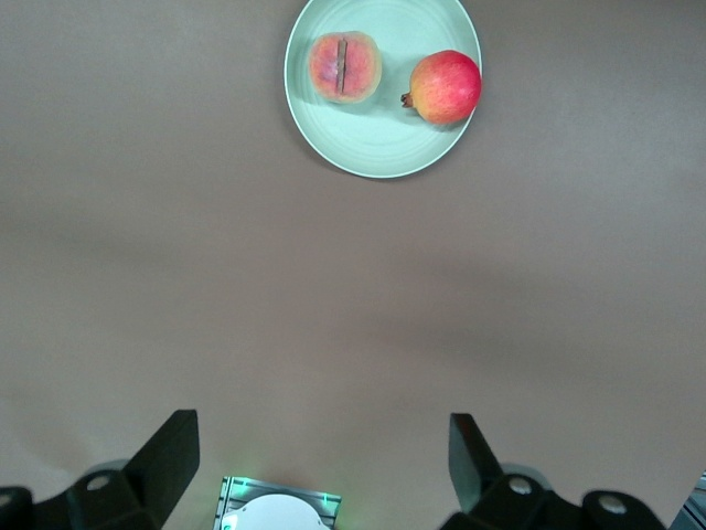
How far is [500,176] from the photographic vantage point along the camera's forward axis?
548 millimetres

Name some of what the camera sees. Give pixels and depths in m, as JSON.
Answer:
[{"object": "green plate", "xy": [381, 144], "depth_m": 0.529}, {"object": "pomegranate", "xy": [447, 86], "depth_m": 0.444}]

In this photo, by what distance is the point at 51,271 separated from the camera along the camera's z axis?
57.3 cm

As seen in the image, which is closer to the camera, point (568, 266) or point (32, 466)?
point (568, 266)

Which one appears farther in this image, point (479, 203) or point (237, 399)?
point (237, 399)

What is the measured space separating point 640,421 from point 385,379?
415 mm

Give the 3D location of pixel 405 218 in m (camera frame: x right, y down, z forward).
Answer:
(0.065, -0.064, 0.562)

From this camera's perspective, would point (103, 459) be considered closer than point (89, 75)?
No

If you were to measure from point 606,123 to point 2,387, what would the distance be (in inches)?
35.97

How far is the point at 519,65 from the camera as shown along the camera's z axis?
508 millimetres

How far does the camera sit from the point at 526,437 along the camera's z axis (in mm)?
674

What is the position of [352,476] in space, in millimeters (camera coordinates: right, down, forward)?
(-6, 341, 691)

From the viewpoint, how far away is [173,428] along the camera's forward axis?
133mm

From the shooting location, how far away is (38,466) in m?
0.671

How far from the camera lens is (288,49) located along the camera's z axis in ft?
1.546

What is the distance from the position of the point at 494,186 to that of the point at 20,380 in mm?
730

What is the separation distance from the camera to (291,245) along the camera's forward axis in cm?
57.0

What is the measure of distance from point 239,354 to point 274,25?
0.432 meters
